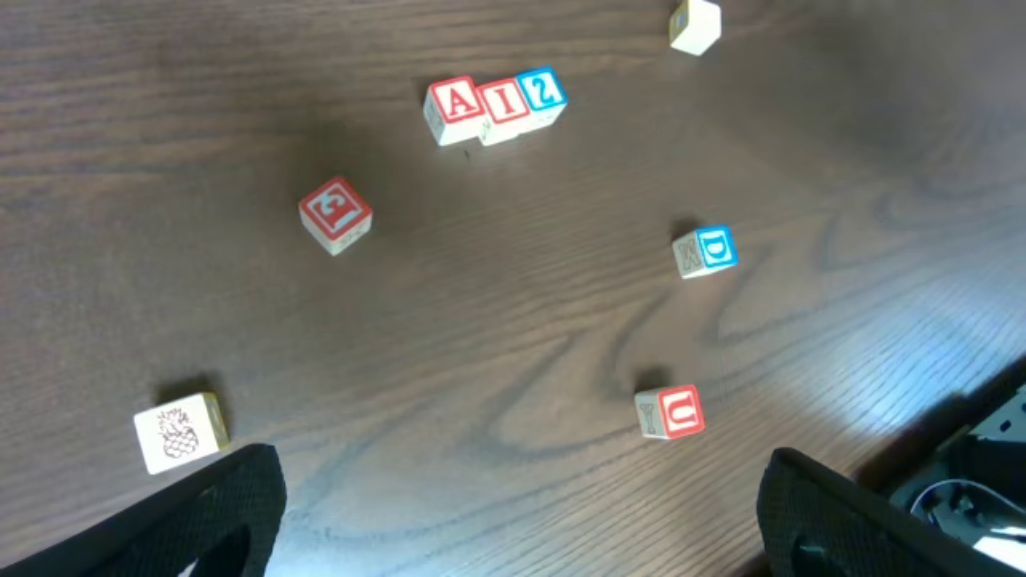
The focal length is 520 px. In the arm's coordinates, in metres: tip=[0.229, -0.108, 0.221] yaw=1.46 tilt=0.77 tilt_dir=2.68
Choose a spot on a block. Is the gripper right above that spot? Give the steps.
Block: at (180, 430)
Spot straight below the gripper: (391, 437)
Error right in the image ≈ -0.104 m
Error up in the image ≈ 0.004 m
Image right, in the arm's axes = (cos(yaw), sin(yaw)) = (cos(1.46), sin(1.46)) = (0.111, 0.994)
Image up, in the arm's axes = (-sin(yaw), cos(yaw)) = (-0.994, 0.111)
Move = error right × image right + error up × image up = -0.104 × (0.111, 0.994) + 0.004 × (-0.994, 0.111) = (-0.016, -0.103) m
Goal = tip + move = (0.229, -0.108) + (-0.016, -0.103) = (0.213, -0.211) m
Distance to move = √((-0.016)² + (-0.103)²) = 0.104 m
Lined up (within 0.02 m)? 0.104 ≥ 0.02, so no
